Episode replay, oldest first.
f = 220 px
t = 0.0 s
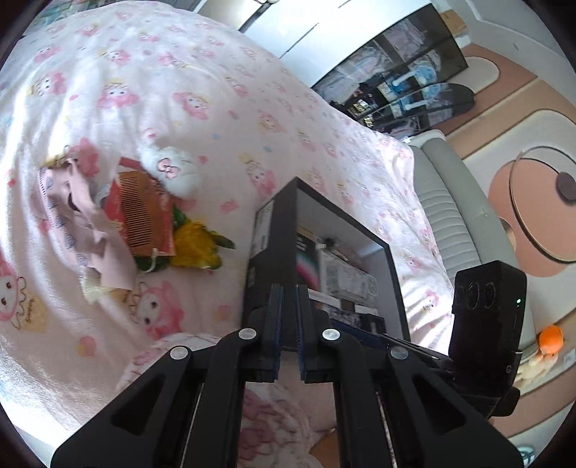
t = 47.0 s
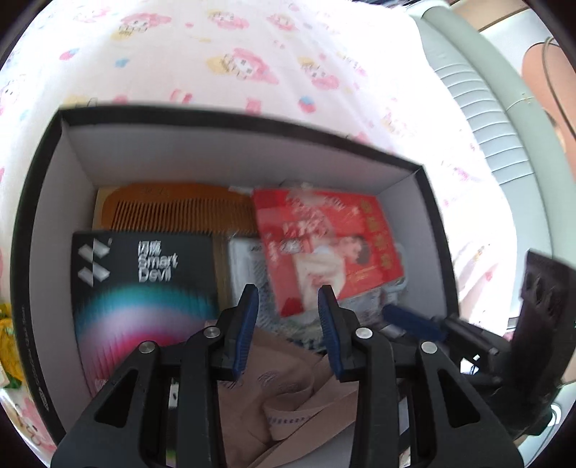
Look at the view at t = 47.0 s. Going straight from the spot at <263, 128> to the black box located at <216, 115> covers 2.8 cm.
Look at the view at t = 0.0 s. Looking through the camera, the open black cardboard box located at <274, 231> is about 32.0 cm away.
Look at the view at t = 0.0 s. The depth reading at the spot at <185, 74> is 38.1 cm.
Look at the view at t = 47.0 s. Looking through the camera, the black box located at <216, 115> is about 9.7 cm away.
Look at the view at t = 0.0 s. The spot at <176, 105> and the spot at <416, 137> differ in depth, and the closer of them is the spot at <176, 105>.
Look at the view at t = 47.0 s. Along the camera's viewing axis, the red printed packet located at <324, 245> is 17.9 cm out.
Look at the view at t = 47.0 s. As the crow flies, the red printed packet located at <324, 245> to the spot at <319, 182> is 5.4 cm.
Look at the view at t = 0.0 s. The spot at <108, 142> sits 21.9 cm from the camera.
